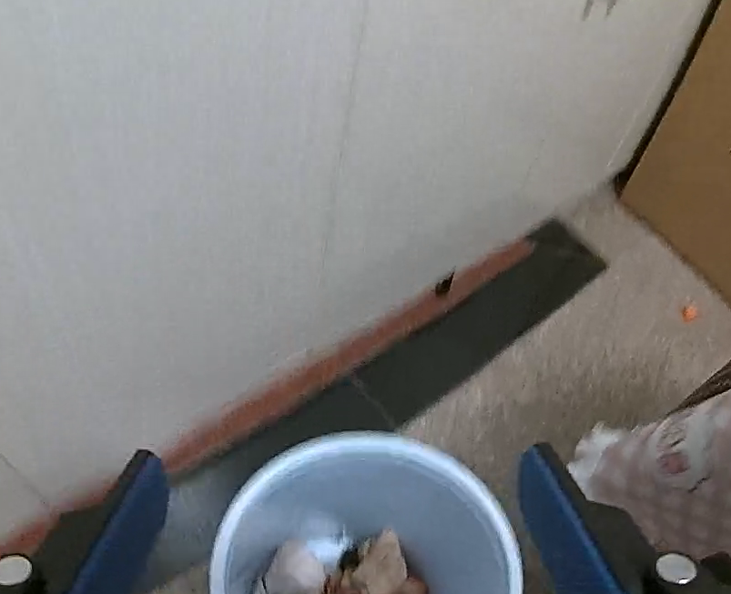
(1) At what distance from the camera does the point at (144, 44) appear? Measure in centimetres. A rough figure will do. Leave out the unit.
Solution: 27
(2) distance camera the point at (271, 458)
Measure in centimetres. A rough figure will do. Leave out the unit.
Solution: 71
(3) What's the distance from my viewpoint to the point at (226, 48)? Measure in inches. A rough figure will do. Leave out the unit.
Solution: 12
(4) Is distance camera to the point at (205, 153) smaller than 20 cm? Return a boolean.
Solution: False
